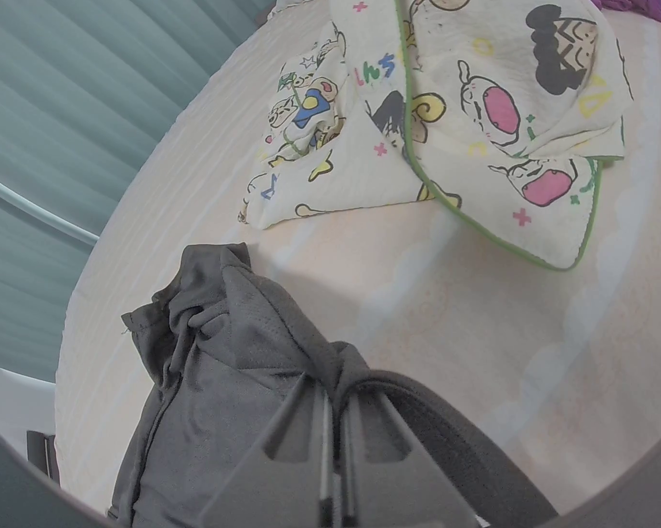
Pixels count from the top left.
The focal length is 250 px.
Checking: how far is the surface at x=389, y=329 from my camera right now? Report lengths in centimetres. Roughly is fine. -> 12
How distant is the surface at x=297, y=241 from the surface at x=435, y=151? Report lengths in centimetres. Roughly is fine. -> 10
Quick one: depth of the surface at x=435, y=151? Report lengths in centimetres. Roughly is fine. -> 10
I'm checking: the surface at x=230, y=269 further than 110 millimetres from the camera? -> yep
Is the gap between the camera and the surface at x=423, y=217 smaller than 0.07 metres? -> nope
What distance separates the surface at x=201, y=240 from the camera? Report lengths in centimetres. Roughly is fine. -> 25
